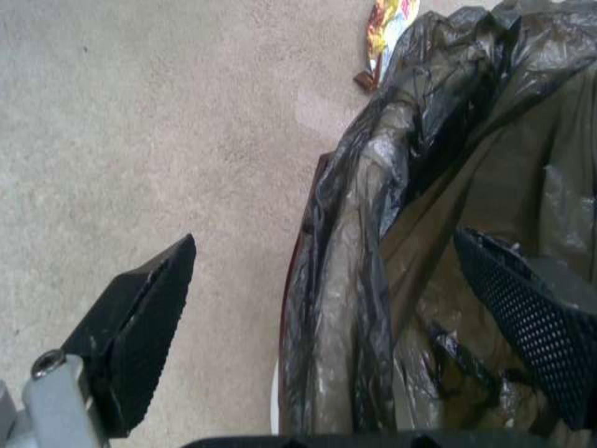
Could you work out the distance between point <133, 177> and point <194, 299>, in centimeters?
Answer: Looks like 12.9 cm.
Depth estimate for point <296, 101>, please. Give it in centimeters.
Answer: 43.3 cm or so.
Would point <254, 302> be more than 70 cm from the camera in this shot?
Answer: No
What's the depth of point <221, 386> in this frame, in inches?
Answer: The depth is 12.1 in.
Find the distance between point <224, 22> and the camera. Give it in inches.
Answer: Approximately 17.6 in.
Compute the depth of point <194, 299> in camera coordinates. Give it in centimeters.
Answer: It's about 32.3 cm away.
